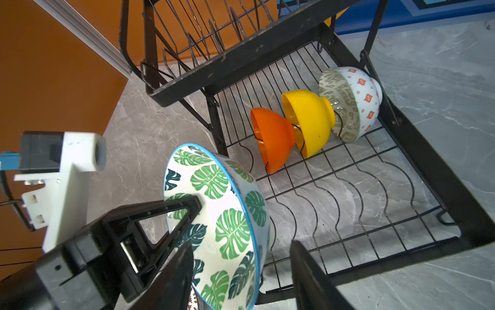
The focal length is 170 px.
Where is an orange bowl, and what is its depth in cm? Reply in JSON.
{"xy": [274, 131], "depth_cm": 25.6}
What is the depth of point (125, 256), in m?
0.139
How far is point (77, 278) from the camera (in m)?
0.110
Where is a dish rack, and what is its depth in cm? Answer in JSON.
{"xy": [373, 202], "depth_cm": 27.6}
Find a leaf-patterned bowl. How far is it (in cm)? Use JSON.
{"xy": [227, 234], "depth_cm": 18.3}
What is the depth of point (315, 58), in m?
0.401
